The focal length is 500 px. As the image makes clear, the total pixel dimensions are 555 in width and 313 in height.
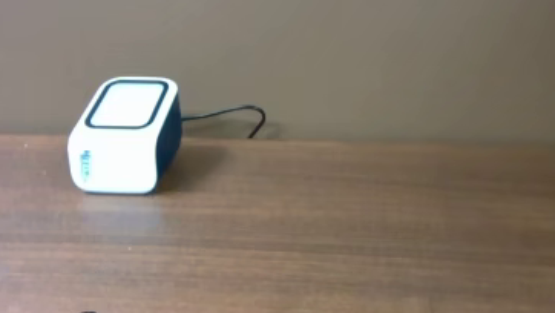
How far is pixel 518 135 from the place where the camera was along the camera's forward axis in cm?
60.0

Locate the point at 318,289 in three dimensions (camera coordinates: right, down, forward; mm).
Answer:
(32, 101, 380)

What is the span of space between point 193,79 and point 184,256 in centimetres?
27.6

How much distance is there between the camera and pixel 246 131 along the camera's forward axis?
655 mm

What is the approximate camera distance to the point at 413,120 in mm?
614

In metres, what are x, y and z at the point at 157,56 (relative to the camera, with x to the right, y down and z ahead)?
(-0.143, -0.122, 0.632)

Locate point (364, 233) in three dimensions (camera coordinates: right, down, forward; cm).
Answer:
(7.9, 7.0, 44.2)

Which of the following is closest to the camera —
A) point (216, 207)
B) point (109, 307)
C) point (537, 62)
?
point (109, 307)

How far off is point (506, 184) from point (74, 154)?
445mm

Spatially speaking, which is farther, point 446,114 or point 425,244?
point 446,114

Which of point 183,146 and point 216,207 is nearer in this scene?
point 216,207

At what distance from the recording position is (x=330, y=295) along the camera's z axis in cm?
37.4

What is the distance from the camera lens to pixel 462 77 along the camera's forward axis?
0.58 m

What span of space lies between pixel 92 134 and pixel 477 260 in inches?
15.06

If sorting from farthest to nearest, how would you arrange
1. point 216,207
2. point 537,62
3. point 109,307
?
1. point 537,62
2. point 216,207
3. point 109,307

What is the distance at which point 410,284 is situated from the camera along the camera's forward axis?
0.38m

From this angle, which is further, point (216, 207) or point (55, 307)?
point (216, 207)

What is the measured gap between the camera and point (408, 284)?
37.8 cm

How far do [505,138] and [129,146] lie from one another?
0.44 metres

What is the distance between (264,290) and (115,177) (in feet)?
0.72

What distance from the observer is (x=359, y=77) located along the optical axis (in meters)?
0.60

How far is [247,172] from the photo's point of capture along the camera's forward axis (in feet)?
1.83

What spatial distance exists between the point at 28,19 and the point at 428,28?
47.7cm
